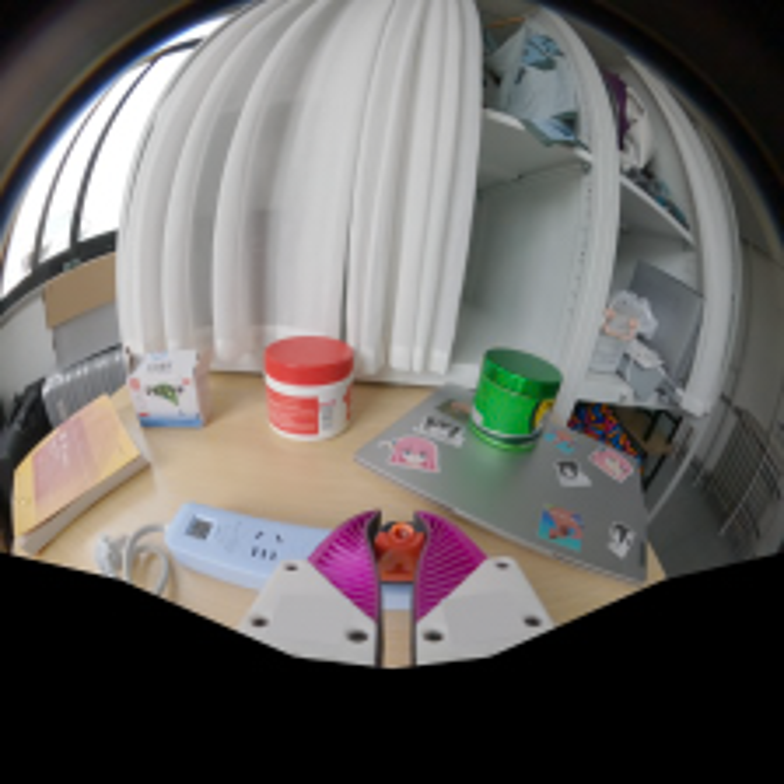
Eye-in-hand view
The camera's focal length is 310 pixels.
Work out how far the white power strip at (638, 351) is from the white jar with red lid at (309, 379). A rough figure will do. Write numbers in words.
Sixty-two centimetres.
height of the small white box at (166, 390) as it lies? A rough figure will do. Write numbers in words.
Eight centimetres.
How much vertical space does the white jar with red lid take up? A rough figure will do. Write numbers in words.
Nine centimetres.
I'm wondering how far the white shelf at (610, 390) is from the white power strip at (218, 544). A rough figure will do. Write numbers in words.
Sixty-three centimetres.
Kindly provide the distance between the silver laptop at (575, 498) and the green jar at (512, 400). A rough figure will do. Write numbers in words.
Twelve centimetres.
